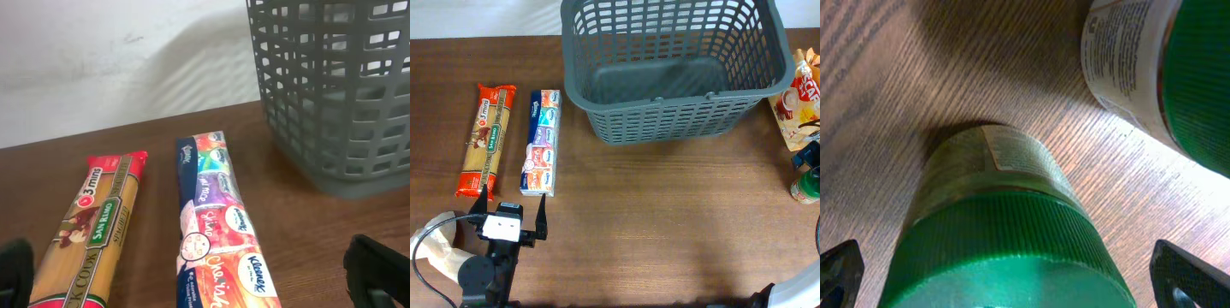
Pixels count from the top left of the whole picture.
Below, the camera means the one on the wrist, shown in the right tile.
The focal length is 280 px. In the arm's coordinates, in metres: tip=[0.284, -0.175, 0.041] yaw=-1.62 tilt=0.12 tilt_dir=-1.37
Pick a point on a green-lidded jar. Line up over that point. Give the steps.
Green-lidded jar: pixel (998, 239)
Where the gripper would land: (997, 182)
Offset right in the picture ≈ -0.006 m
Offset up in the picture ≈ 0.031 m, after correcting for the viewing angle (in raw pixels, the point is below the landing spot)
Picture right, in the arm's axes = (cos(yaw), sin(yaw)) = (cos(-1.62), sin(-1.62)) = (-0.049, -0.999)
Picture up, in the arm's axes = (-sin(yaw), cos(yaw)) = (0.999, -0.049)
Move = offset right × picture right + offset up × picture up = -0.006 × (-0.049, -0.999) + 0.031 × (0.999, -0.049) = (0.031, 0.004) m
Target = tip + move = (0.284, -0.175) + (0.031, 0.004) = (0.315, -0.171) m
Length of the move = √(0.031² + 0.004²) = 0.031 m
Lined up before the move (within 0.02 m)? 0.031 ≥ 0.02, so no
